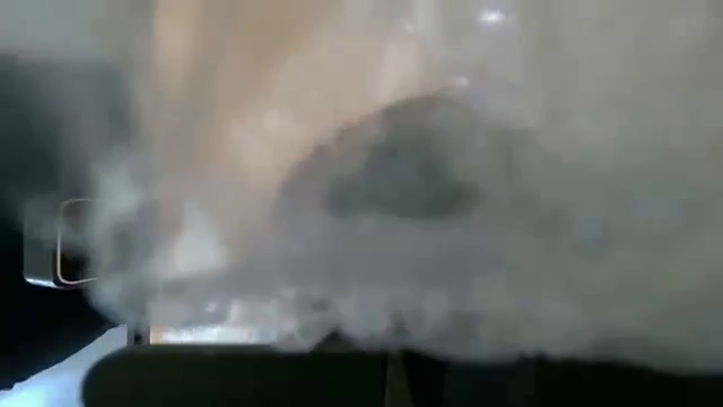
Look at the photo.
The surface at x=77, y=239 lies at roughly 18.1 cm from the camera.
Relative to the camera, the surface at x=193, y=374 sits at a depth of 3.4 cm.
Seen from the camera, the surface at x=144, y=357 lies at a depth of 3.4 cm.
distance from the surface at x=193, y=374 to the surface at x=144, y=357 is roughly 0.5 cm
